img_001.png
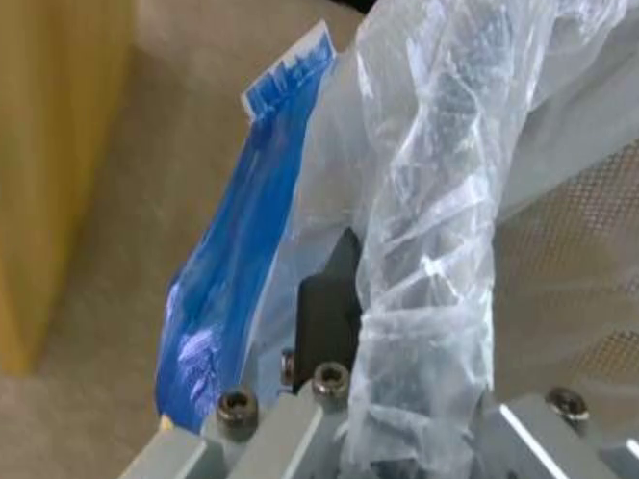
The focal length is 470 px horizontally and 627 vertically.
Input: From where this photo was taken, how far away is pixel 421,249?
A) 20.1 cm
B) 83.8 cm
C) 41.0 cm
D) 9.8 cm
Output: D)
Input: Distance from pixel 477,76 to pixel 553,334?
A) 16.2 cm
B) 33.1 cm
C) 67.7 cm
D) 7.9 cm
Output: A)
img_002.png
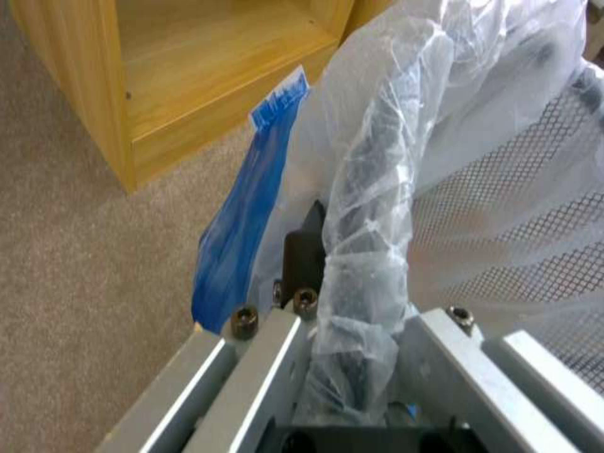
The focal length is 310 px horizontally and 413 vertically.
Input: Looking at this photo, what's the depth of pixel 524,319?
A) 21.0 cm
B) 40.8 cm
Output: A)
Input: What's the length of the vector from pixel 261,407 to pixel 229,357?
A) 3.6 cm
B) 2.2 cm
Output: B)
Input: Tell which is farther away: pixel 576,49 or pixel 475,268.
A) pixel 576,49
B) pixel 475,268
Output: B)
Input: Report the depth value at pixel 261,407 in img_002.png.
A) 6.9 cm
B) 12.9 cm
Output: A)
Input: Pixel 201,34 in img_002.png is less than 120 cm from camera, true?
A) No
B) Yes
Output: B)
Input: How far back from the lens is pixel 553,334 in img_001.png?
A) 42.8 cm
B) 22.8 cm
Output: B)
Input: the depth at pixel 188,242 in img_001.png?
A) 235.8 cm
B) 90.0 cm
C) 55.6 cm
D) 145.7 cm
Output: C)
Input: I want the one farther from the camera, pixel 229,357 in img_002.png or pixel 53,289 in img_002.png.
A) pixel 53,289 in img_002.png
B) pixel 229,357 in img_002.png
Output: A)
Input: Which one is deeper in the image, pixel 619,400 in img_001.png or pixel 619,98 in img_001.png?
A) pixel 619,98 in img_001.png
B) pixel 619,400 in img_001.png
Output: B)
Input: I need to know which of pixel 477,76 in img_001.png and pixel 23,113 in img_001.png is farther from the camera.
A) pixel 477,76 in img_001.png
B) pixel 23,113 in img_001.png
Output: B)
